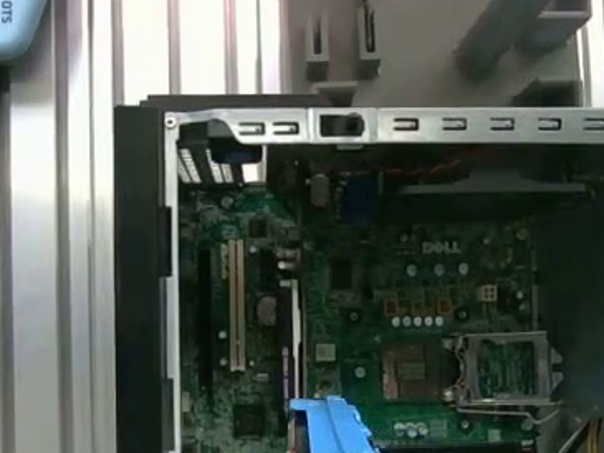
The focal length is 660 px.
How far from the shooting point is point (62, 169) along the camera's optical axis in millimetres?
463

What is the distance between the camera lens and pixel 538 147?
0.306 metres

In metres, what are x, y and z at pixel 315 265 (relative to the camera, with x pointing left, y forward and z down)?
(-0.009, 0.444, 0.027)

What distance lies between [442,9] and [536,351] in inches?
9.85

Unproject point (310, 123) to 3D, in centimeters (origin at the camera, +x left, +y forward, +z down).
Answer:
(-0.4, 29.7, -4.5)

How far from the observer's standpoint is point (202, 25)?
48.5cm

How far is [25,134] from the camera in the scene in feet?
1.527

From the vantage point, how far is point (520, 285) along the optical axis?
0.449m

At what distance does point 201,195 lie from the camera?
17.58 inches

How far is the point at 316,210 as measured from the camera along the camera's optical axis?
0.448 meters

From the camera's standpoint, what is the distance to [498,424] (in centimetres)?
43.5

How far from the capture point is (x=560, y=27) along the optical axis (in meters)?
0.466

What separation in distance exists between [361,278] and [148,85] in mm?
203

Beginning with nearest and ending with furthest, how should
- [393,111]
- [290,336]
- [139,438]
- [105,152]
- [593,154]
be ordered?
[139,438], [393,111], [593,154], [290,336], [105,152]

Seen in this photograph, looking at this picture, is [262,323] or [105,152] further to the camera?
[105,152]

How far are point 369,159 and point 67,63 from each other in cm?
25.9

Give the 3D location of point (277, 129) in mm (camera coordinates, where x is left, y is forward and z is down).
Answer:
(11, 295, -42)

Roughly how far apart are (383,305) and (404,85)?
158 millimetres

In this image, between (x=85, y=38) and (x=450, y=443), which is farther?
(x=85, y=38)

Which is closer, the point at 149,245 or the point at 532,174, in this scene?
the point at 149,245

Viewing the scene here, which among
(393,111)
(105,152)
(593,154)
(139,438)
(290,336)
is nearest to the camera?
(139,438)

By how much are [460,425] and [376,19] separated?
29.0 centimetres

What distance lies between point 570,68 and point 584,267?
0.556 feet
